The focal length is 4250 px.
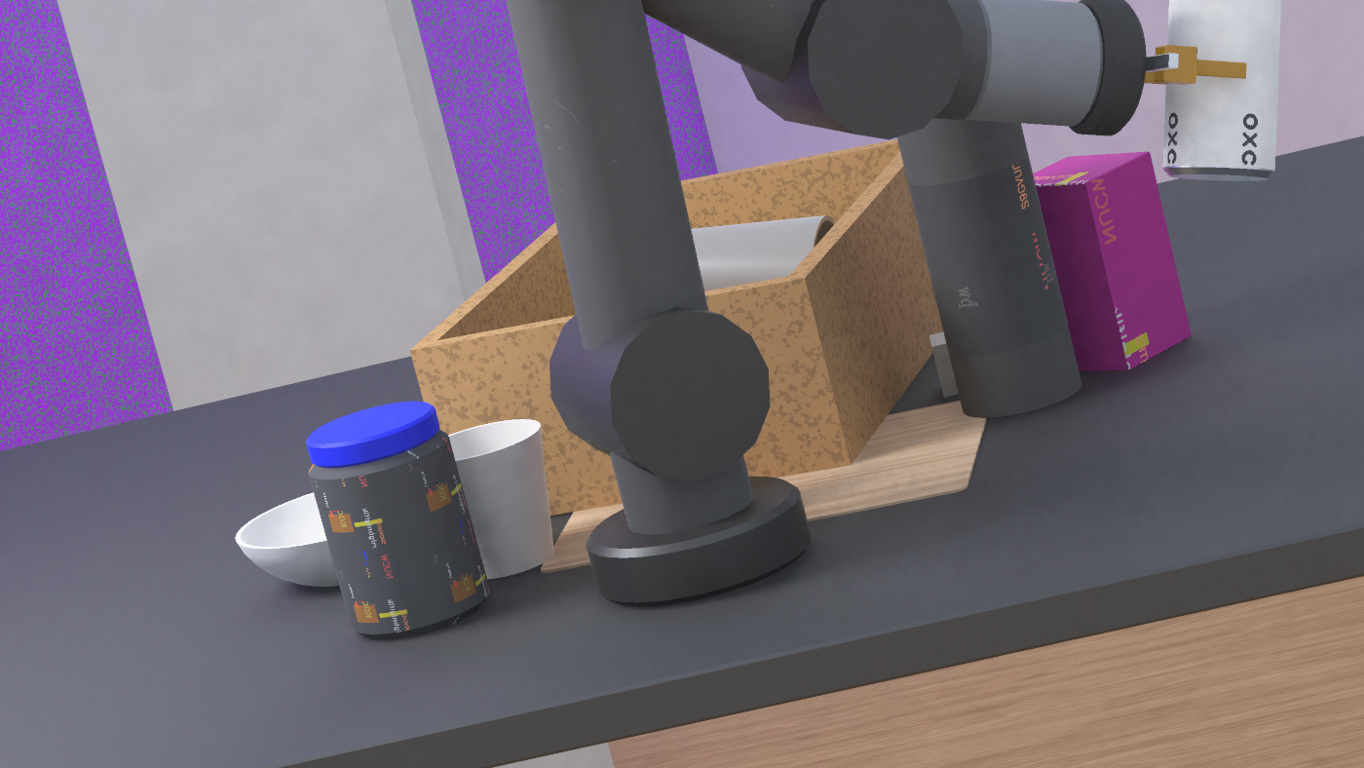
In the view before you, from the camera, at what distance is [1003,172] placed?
2.580 metres

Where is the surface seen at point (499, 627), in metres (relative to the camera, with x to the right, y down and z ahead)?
(-0.105, 0.140, 2.442)

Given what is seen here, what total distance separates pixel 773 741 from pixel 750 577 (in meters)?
2.341

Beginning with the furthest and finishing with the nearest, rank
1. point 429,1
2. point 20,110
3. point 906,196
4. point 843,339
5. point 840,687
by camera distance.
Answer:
point 429,1 → point 20,110 → point 906,196 → point 843,339 → point 840,687

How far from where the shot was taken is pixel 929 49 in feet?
7.888

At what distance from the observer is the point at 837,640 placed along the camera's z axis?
2.257 metres

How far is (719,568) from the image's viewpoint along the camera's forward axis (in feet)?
7.816

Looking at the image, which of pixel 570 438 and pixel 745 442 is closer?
pixel 745 442

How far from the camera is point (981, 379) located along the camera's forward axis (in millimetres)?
2611

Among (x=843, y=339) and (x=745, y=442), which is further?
(x=843, y=339)

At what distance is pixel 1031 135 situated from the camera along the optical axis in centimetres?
586.2

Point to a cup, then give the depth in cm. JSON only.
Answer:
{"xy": [506, 493], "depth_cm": 252.1}

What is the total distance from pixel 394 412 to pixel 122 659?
0.810 feet

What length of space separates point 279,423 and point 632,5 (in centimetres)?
83.4

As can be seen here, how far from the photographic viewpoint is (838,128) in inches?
94.80

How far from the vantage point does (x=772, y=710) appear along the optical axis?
4816 millimetres

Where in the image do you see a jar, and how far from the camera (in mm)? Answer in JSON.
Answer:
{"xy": [397, 520], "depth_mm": 2446}

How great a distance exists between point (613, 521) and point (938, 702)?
2279 mm

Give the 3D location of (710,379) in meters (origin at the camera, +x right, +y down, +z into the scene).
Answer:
(0.016, -0.002, 2.376)
